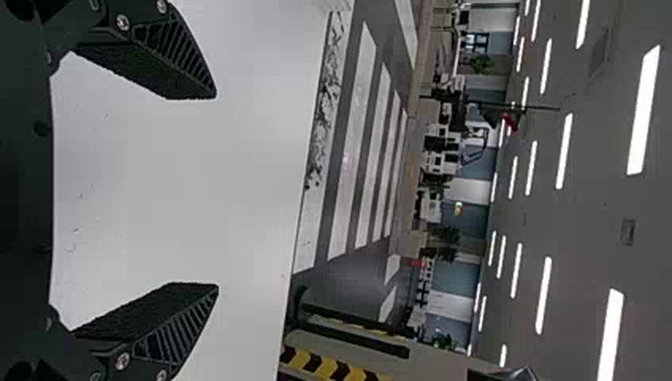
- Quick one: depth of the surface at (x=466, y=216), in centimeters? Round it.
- It's roughly 1382 centimeters from the lens.
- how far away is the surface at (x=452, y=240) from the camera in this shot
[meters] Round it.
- Approximately 14.09 meters.
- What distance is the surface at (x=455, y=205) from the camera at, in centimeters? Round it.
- That's 1335 centimeters.
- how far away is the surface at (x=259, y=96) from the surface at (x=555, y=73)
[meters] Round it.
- My estimate is 8.20 meters.
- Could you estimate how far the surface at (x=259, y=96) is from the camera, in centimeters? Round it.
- 45 centimeters from the camera.
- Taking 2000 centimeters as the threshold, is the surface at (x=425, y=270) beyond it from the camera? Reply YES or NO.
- NO
